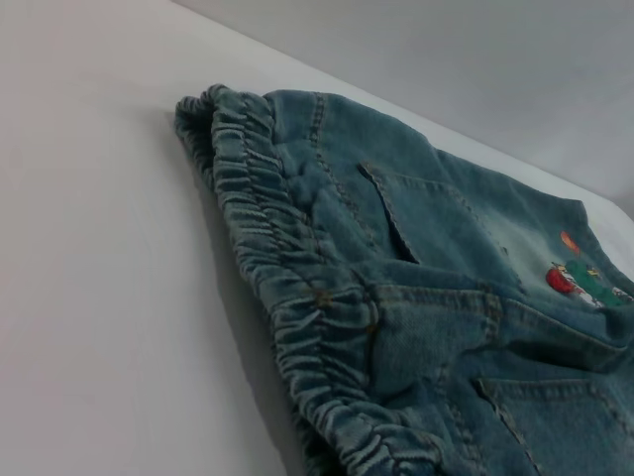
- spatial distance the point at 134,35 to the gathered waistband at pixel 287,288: 18.8 cm
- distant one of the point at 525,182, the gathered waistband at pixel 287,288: the point at 525,182
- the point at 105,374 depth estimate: 17.5 cm
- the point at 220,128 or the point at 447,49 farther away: the point at 447,49
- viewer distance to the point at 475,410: 26.4 cm
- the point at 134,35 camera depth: 32.5 cm
